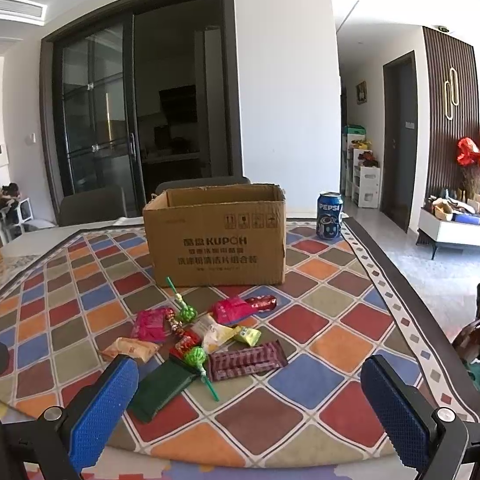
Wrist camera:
> Pick right or left: which way should the checkered cloth at (78, 306) move to be centred horizontally in this photo?
A: right
B: left
A
> Relative position in the image: is the snacks right or left of the checkered cloth at (78, 306)?
A: right
B: left
A
> Is the open cardboard box at (217, 245) found to the left or right of the checkered cloth at (78, 306) in this wrist-cam image?
A: right
B: left
A
> Relative to the snacks, is the open cardboard box at (217, 245) up or down in the image?
A: up
B: down
A
